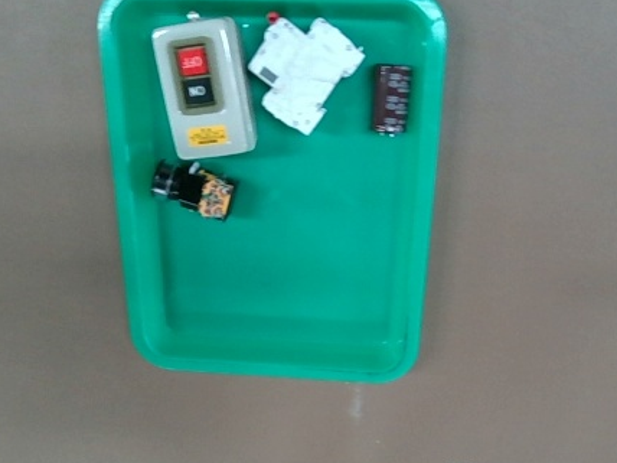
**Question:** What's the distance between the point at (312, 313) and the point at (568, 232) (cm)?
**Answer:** approx. 23.7 cm

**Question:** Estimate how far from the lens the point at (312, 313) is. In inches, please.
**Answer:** approx. 20.5 in

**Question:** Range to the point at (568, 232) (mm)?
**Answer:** approx. 473 mm

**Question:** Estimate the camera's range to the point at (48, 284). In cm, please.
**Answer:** approx. 54.0 cm

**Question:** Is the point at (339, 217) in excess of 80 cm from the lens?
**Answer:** no

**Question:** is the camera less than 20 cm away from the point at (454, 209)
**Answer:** no

